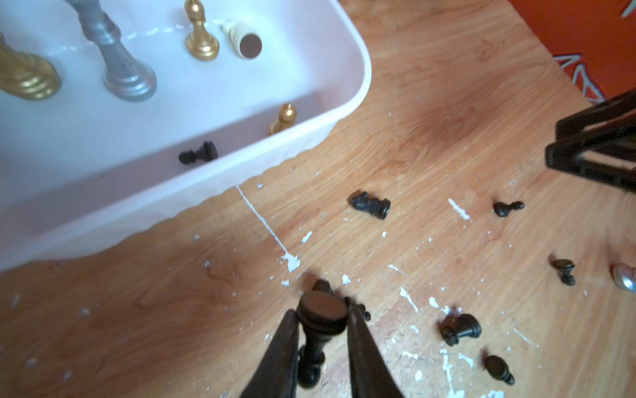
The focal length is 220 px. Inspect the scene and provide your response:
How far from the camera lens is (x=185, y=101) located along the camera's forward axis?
6.85 inches

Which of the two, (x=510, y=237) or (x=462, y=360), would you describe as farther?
(x=510, y=237)

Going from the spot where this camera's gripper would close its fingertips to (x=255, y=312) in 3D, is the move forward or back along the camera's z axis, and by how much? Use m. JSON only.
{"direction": "forward", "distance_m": 0.053}

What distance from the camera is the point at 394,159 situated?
220 millimetres

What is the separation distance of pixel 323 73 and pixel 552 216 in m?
0.301

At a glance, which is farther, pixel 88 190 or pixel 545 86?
pixel 545 86

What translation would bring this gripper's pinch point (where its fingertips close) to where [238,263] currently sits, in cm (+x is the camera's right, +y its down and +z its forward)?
(-5.8, -0.4, 5.9)

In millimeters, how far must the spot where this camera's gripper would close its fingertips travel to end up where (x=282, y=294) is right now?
69

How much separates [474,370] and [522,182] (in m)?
0.202

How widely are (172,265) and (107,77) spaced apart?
0.127m

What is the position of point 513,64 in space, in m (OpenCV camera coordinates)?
(0.291, -0.181, 0.338)

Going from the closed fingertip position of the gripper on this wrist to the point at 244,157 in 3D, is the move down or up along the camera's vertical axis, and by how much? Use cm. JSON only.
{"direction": "up", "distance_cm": 6.7}

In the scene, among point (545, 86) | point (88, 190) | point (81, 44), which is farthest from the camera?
point (545, 86)

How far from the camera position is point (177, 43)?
0.605 feet

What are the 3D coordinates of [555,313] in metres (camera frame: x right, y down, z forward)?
(0.230, 0.112, 0.219)

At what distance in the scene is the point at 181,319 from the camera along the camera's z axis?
0.136 m

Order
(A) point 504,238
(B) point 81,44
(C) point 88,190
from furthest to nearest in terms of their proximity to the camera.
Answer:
(A) point 504,238, (B) point 81,44, (C) point 88,190

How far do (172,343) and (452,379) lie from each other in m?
0.200

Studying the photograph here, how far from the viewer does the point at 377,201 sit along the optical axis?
0.187 meters

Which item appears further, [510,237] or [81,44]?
[510,237]

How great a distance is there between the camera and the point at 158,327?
132 mm

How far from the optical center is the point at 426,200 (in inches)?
8.49

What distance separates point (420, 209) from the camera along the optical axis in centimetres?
21.1

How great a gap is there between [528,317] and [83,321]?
34.0 centimetres

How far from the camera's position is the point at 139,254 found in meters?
0.140

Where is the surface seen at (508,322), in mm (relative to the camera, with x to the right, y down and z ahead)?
(168, 110, 201)

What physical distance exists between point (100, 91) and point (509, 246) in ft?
1.233
